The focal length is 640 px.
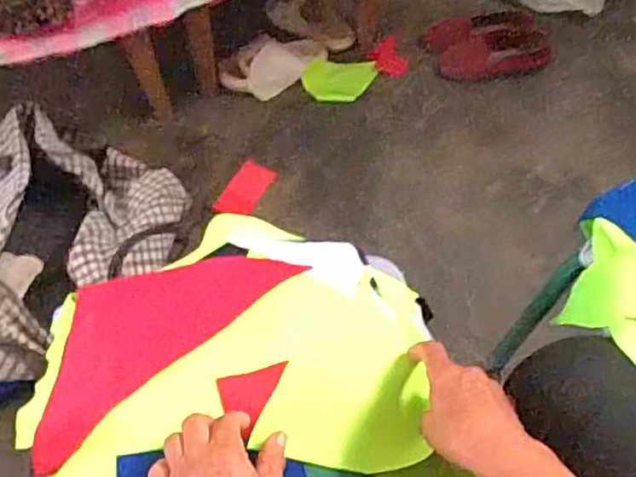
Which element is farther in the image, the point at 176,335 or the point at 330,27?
the point at 330,27

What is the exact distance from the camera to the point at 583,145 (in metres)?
1.212

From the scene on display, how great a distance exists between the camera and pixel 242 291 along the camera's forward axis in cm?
61.5

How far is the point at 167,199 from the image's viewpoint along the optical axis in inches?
42.12

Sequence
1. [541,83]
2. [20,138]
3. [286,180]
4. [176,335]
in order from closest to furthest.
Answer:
[176,335]
[20,138]
[286,180]
[541,83]

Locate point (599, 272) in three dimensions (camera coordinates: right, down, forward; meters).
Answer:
(0.241, 0.029, 0.547)

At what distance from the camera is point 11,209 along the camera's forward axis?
3.298ft

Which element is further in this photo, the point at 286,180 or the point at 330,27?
the point at 330,27

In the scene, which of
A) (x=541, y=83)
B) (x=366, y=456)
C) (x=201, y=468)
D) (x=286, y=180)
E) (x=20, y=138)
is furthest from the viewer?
(x=541, y=83)

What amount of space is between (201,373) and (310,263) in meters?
0.152

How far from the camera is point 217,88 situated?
1287 millimetres

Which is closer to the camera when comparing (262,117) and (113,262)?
(113,262)

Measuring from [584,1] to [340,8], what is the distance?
0.547 meters

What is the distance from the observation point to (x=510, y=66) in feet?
4.484

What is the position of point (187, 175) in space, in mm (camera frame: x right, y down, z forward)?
(-237, -114, 1168)

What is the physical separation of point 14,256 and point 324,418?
2.404 ft

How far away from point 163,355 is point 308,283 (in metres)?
0.150

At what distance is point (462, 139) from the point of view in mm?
1254

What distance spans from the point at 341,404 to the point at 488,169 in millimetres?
760

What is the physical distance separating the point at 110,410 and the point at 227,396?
104 millimetres

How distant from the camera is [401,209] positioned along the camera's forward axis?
113.9 cm

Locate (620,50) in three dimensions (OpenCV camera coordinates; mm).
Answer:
(664, -413, 1405)

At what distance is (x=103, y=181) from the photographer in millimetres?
1099
